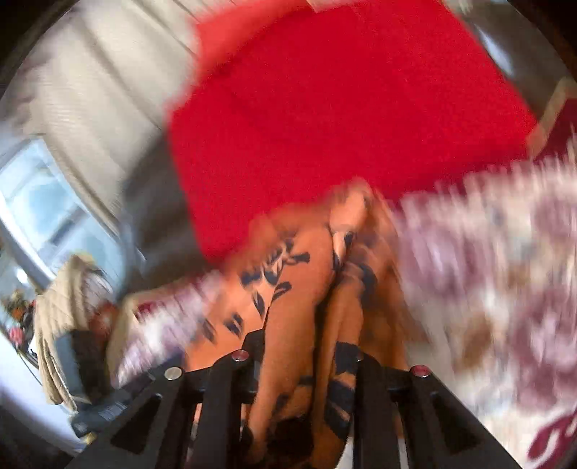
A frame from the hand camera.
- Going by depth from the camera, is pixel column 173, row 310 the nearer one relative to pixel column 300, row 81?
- no
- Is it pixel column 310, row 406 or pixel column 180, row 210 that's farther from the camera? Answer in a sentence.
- From the camera's viewpoint, the farther of pixel column 310, row 406 and pixel column 180, row 210 is pixel column 180, row 210.
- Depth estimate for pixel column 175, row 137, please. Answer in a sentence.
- Along the camera's viewing axis, pixel column 175, row 137 is 20.0 inches out.
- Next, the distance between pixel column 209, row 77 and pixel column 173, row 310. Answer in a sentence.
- Going straight from pixel column 209, row 77 to pixel column 173, row 310 covers 25.3 inches.
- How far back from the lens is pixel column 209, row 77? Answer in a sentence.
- From where the picture was taken, pixel column 209, row 77 is about 17.1 inches away.
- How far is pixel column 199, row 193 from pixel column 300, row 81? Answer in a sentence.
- distance from pixel column 199, row 193 to pixel column 300, row 81 is roughly 14.1 inches
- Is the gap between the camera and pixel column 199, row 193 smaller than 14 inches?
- no
